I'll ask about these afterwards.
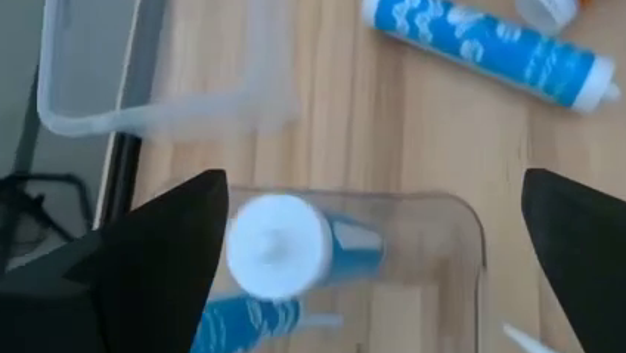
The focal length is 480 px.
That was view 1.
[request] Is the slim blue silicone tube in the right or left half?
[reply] Right.
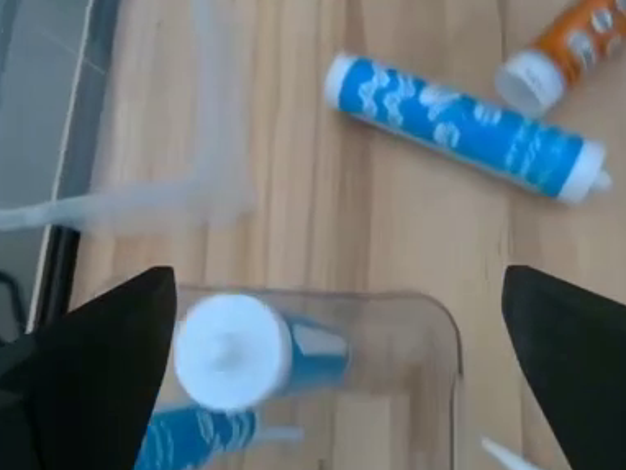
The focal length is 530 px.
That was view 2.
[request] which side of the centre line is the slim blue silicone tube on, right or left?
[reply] Right.
